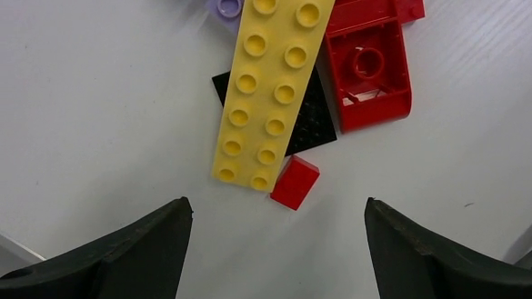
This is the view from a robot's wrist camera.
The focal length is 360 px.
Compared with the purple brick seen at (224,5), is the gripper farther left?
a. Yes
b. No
b
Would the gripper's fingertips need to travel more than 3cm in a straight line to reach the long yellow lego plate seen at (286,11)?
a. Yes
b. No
a
